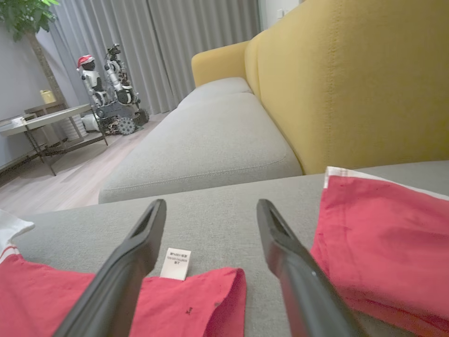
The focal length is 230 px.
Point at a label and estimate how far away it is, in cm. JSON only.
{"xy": [176, 263], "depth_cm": 25.9}
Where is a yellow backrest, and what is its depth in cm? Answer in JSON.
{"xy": [376, 79], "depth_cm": 39.8}
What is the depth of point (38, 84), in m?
2.743
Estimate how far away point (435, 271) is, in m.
0.143
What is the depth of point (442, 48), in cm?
36.0
